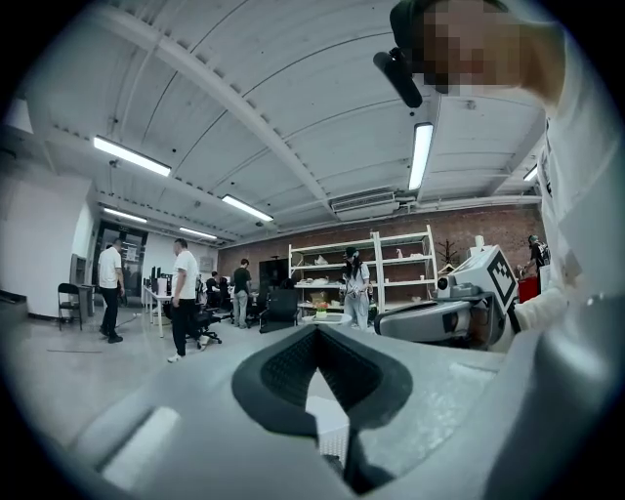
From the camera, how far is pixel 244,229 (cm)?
That's 482.7 cm.
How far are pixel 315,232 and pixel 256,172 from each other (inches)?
Estimated: 86.3 in.
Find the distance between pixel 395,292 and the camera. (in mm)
The depth is 2809 mm.
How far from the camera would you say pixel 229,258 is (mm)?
Looks like 5390 mm.
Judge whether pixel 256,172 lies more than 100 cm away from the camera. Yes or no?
yes
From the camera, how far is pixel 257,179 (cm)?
Maybe 241.8 cm.
